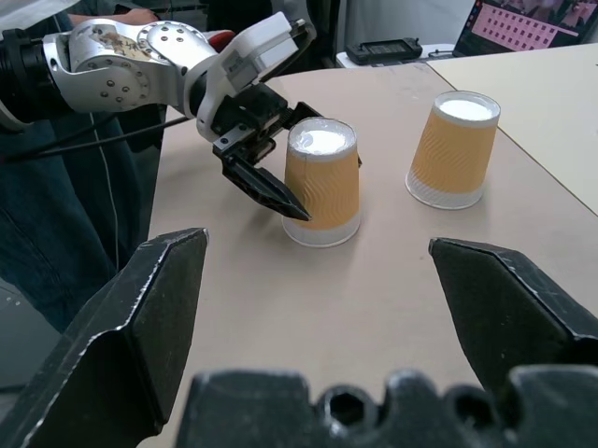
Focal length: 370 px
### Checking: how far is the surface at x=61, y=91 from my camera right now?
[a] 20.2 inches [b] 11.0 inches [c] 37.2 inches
[b] 11.0 inches

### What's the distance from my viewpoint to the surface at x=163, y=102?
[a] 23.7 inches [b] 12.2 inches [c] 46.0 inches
[b] 12.2 inches

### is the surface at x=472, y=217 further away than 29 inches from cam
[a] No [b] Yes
[a] No

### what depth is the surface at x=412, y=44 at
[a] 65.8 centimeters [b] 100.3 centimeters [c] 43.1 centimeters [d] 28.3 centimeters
[b] 100.3 centimeters

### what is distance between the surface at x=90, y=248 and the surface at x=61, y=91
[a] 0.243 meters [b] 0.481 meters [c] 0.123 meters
[b] 0.481 meters

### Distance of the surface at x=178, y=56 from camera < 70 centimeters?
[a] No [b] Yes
[b] Yes

